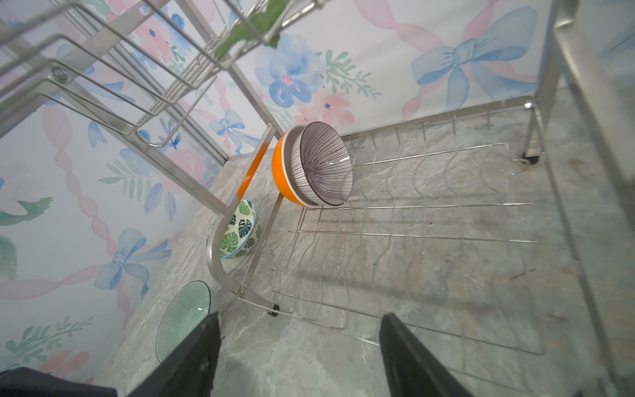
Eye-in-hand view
Q1. Depth check: which is nearer the camera, the pale green gridded bowl at 184,316 or the green-leaf bowl at 240,230?
Options: the pale green gridded bowl | the green-leaf bowl
A1. the pale green gridded bowl

Q2. Could you tell me how far apart the purple-lined bowl at 324,168 and the pale green gridded bowl at 184,316 really are?
Options: 34.0 centimetres | 67.3 centimetres | 133.2 centimetres | 17.2 centimetres
A2. 34.0 centimetres

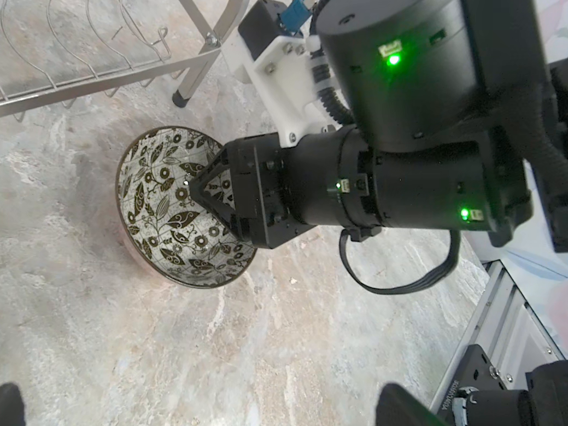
Q3. Depth check: which is nearer the camera, the black-and-white leaf bowl at 176,206 or the point at 72,245?
Options: the black-and-white leaf bowl at 176,206 | the point at 72,245
A3. the point at 72,245

Q4. Could you tell me how far apart the point at 230,295 and the black-and-white leaf bowl at 176,206 really are?
Options: 4.9 centimetres | 8.6 centimetres
A4. 8.6 centimetres

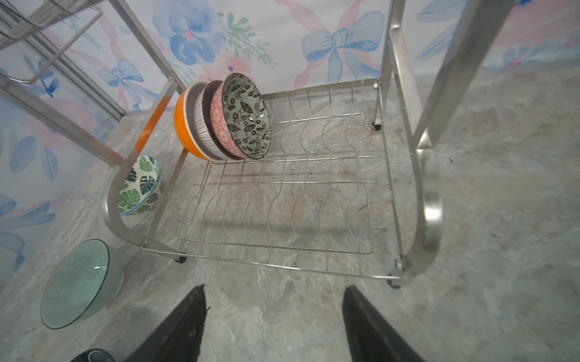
Q5. Depth check: which is nearer the camera, the point at 121,270 or the rack at 428,204?
Options: the point at 121,270 | the rack at 428,204
A5. the rack at 428,204

Q6. Could you tell me how far apart the point at 314,256 and the rack at 428,204 really are?
Options: 17.0 centimetres | 3.8 centimetres | 8.1 centimetres
A6. 17.0 centimetres

